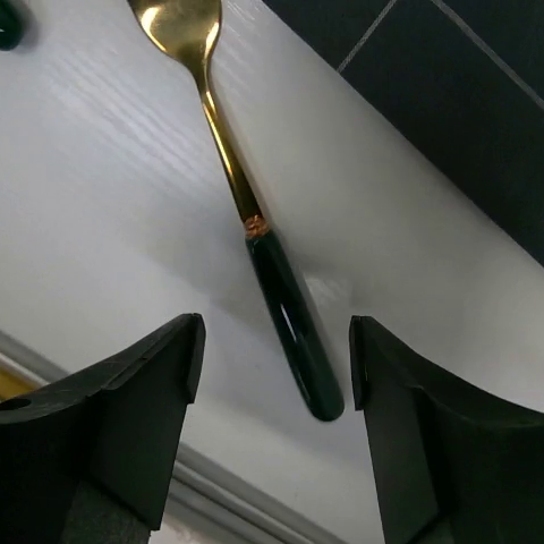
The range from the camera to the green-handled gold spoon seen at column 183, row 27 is 11.6 cm.
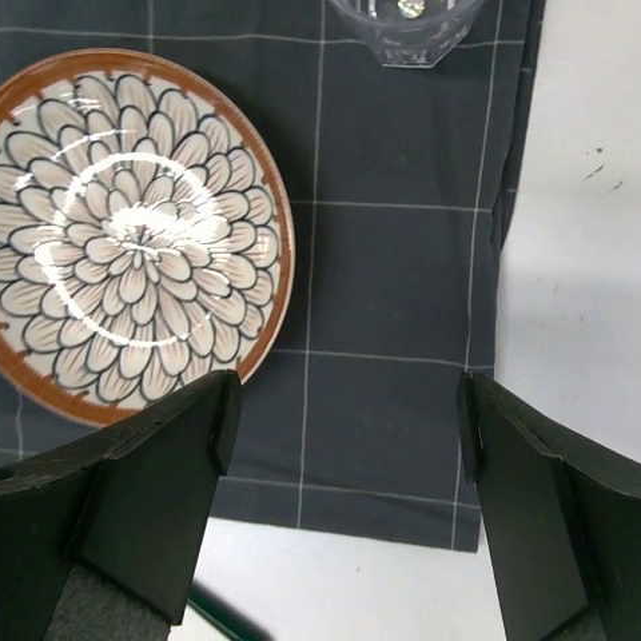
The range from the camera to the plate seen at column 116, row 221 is 31.0 cm.
